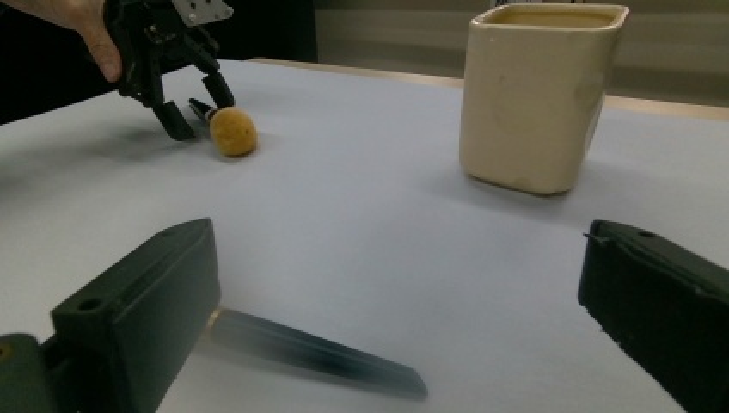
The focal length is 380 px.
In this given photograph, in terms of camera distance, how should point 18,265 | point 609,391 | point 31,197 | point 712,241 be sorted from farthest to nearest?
point 31,197, point 18,265, point 712,241, point 609,391

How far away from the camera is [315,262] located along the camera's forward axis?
0.223 metres

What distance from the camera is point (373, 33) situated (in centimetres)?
160.9

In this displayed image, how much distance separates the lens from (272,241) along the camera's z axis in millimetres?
241

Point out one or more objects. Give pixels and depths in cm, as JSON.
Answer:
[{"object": "cream square cup", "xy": [537, 95], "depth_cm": 21.9}]

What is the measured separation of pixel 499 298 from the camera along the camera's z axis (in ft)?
0.624

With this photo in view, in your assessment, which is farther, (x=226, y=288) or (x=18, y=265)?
(x=18, y=265)

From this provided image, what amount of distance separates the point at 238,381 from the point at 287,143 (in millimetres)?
237

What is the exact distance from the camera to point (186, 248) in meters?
0.073

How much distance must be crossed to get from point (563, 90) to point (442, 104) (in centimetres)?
20.8

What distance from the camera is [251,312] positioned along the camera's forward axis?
19.6 cm

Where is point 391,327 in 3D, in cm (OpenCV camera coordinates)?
(1.3, 5.9, 18.2)

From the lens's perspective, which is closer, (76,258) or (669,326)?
(669,326)

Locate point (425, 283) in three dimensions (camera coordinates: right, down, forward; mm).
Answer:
(33, 42, 203)

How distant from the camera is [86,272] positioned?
0.231 meters

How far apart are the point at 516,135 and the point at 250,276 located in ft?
0.611

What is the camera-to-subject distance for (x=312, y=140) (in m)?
0.359

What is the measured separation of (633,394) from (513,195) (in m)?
0.141
